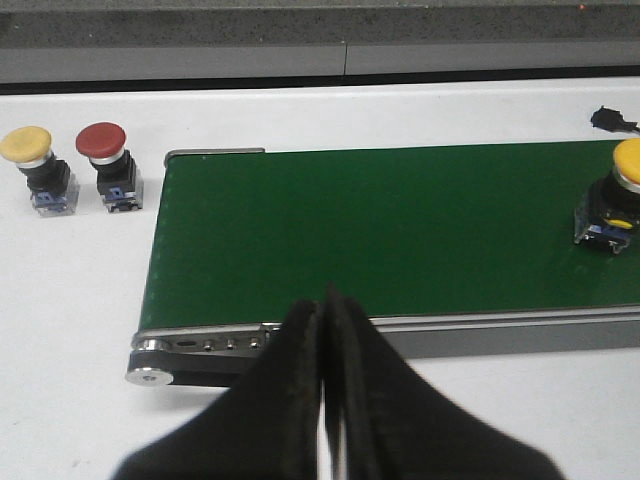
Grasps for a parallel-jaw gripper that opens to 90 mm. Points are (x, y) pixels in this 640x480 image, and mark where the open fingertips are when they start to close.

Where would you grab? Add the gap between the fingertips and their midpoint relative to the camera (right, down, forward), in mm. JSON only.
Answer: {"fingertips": [[74, 177], [146, 151]], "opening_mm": 60, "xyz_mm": [-177, -45, 417]}

